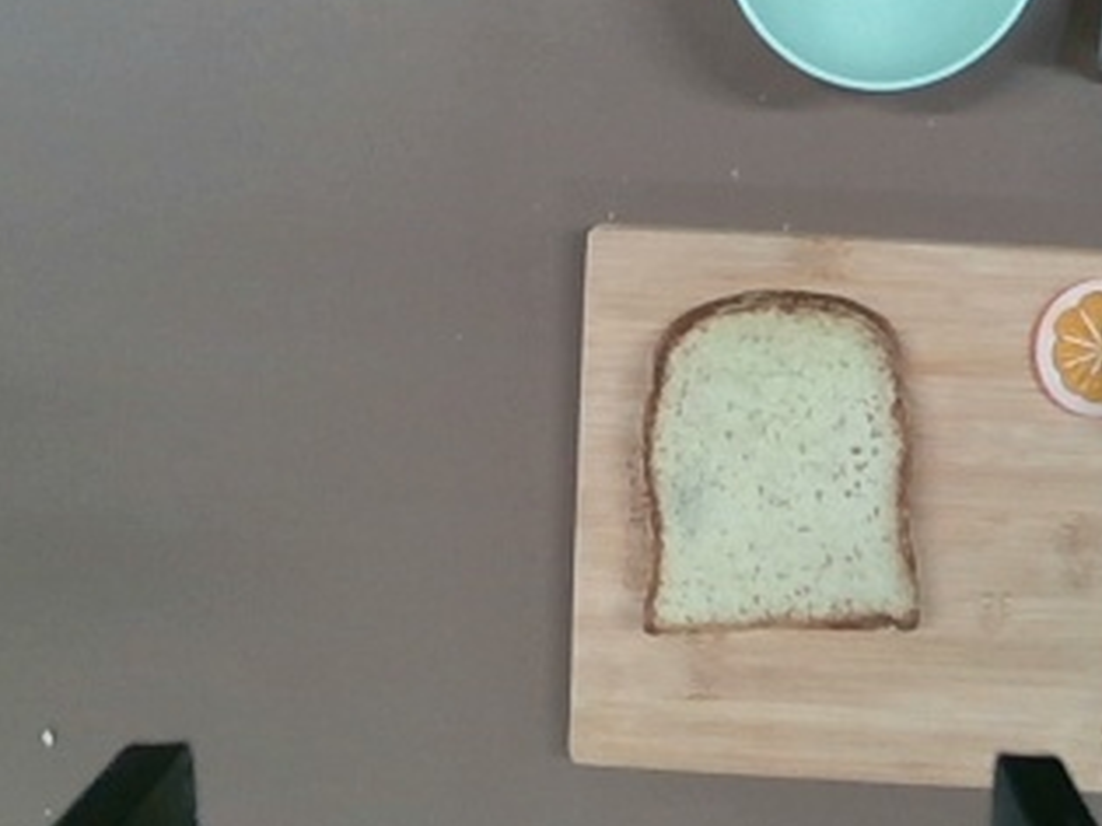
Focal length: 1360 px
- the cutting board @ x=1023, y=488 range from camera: 0.572 metres
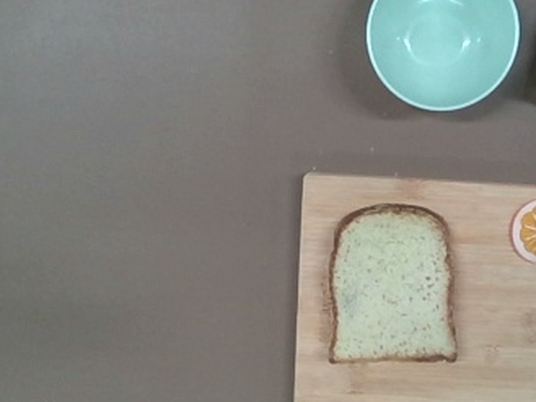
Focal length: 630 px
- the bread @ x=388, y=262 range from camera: 0.568 metres
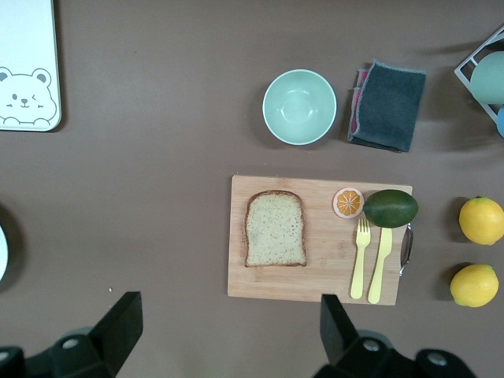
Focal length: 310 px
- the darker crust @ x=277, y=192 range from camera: 0.560 metres
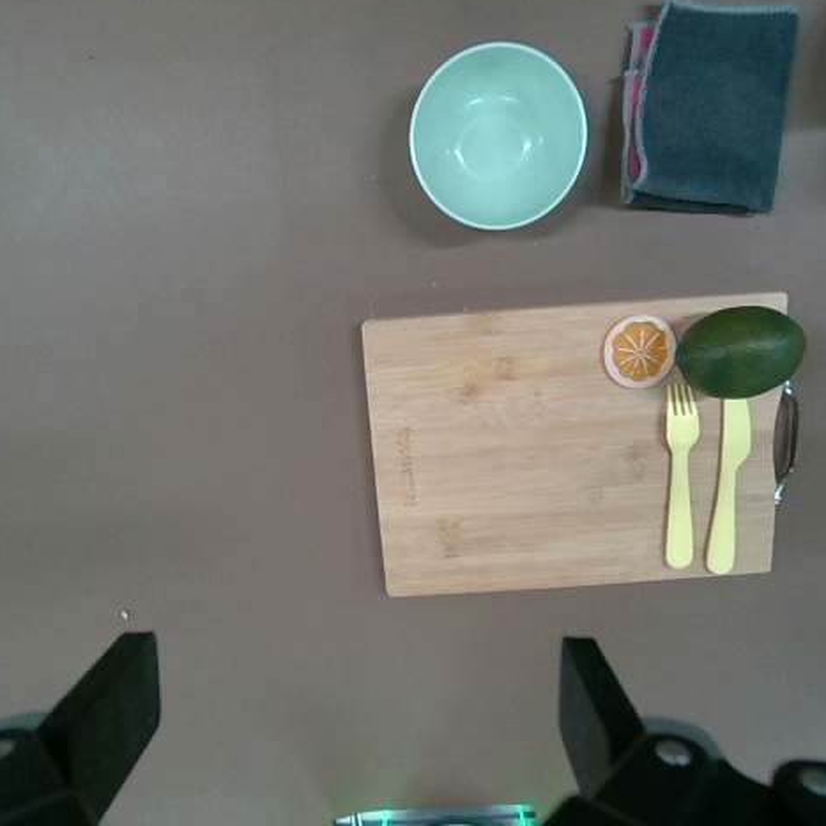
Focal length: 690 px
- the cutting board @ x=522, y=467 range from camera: 0.560 metres
